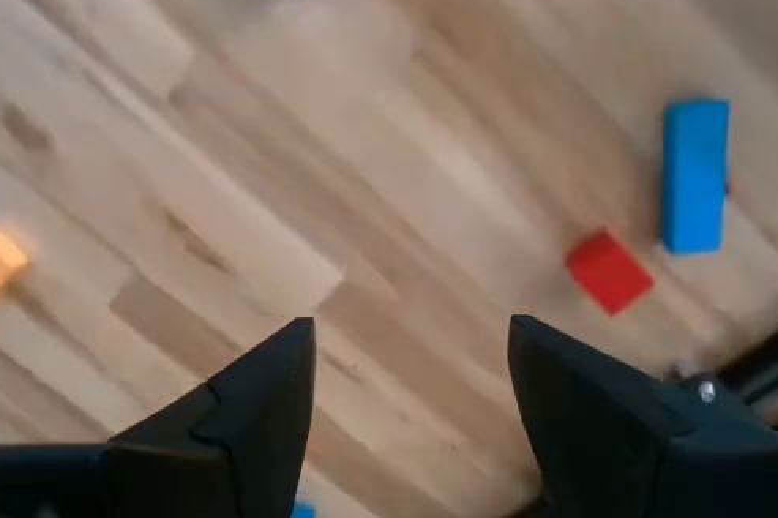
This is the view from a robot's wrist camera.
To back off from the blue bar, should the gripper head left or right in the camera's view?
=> left
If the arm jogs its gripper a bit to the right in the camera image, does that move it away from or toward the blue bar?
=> toward
